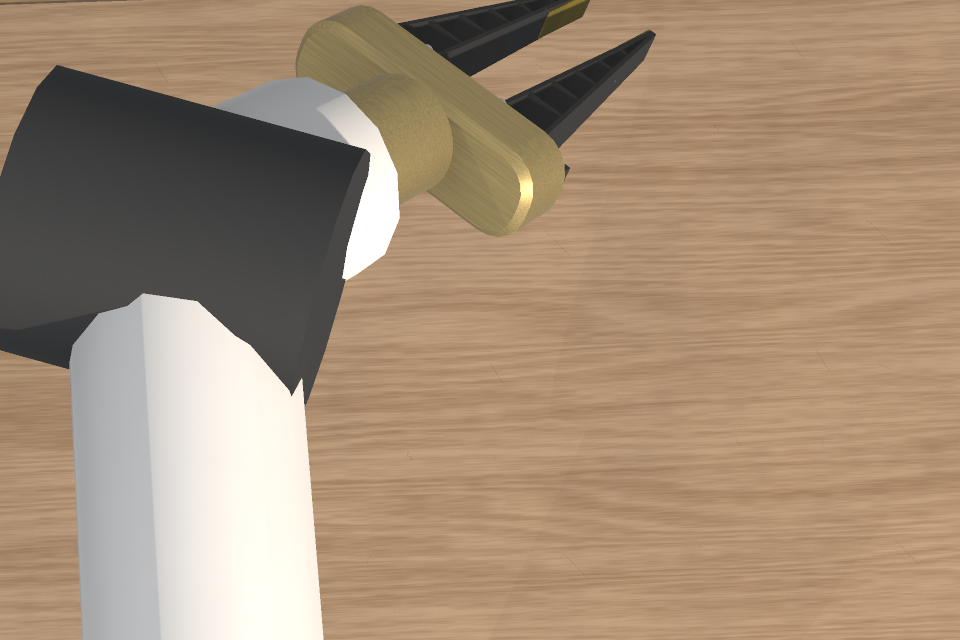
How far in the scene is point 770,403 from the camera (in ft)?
4.144

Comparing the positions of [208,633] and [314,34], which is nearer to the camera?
[208,633]

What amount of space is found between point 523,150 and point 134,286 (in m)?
0.173

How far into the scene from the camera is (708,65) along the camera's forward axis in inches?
51.27

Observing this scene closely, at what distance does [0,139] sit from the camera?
50.41 inches

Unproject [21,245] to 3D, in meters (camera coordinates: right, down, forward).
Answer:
(-0.134, -0.022, 0.725)

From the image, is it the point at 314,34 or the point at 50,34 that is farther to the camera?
the point at 50,34

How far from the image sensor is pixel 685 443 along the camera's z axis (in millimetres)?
1257

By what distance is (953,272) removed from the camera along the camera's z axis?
1.282m

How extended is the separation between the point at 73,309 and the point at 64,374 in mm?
532

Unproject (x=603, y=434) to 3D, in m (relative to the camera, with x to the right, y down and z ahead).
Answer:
(0.063, 0.058, 1.256)

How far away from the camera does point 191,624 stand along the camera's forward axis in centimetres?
69.0

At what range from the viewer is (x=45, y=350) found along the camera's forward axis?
0.749 m

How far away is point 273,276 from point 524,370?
1.803 feet

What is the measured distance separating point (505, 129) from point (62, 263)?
186 millimetres

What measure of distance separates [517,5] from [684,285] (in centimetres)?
36.5

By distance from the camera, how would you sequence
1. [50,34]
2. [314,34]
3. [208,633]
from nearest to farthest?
[208,633] → [314,34] → [50,34]

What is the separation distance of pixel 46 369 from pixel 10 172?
54.0 centimetres

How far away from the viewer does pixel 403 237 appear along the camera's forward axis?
1.276 m

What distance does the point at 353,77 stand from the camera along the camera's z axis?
865mm

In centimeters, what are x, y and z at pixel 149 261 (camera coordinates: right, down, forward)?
(-9.6, -1.7, 72.3)

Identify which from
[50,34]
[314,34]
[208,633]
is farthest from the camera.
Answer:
[50,34]
